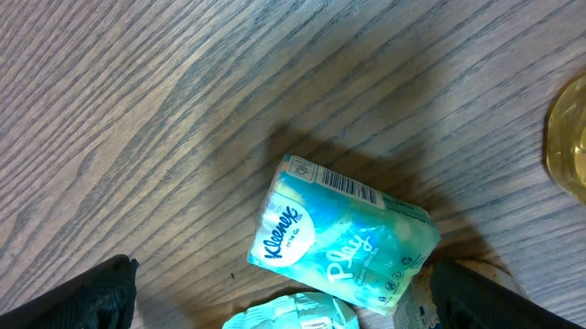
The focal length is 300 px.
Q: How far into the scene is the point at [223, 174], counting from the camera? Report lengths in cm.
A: Roughly 16 centimetres.
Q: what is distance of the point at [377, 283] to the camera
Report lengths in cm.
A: Roughly 13 centimetres.
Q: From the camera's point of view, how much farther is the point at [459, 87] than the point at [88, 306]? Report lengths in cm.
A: Roughly 5 centimetres.
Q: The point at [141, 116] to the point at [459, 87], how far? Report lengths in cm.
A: Roughly 15 centimetres.
